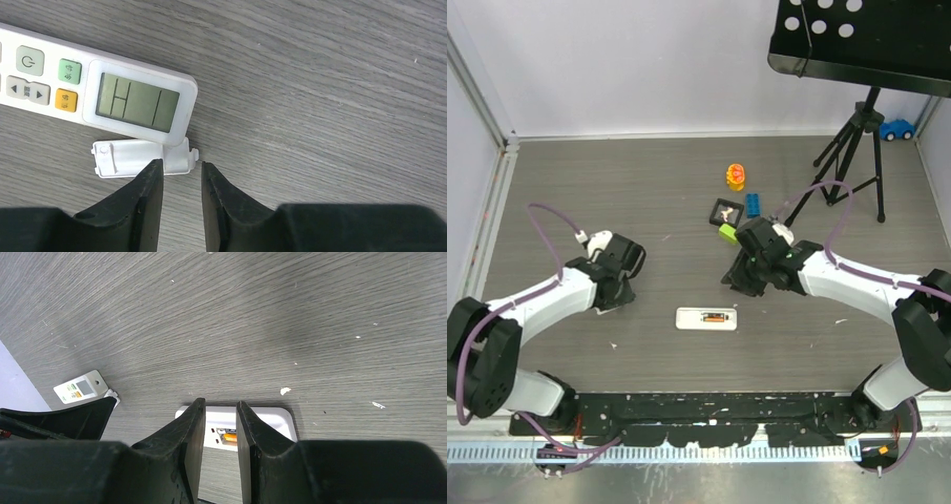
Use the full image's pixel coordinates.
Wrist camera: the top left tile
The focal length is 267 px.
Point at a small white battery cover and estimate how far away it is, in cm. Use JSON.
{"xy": [121, 157], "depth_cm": 15.8}
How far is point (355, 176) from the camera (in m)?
0.165
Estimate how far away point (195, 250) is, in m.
0.185
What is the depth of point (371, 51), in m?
0.138
